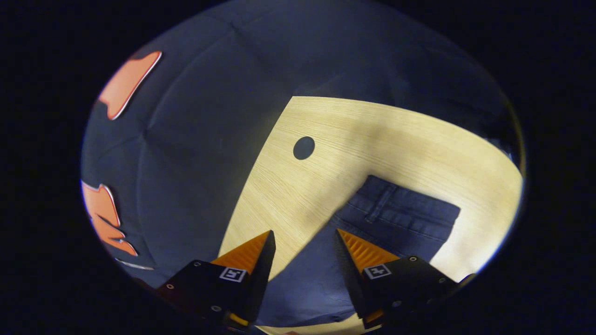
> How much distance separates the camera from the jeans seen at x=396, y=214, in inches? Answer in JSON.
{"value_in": 6.7}
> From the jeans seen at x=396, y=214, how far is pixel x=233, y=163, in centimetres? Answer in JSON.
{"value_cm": 38.3}
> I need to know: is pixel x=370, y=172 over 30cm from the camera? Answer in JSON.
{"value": false}
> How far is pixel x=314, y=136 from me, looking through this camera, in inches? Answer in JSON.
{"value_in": 12.6}
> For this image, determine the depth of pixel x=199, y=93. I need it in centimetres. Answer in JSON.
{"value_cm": 21.8}
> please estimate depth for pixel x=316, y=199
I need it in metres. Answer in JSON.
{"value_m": 0.273}
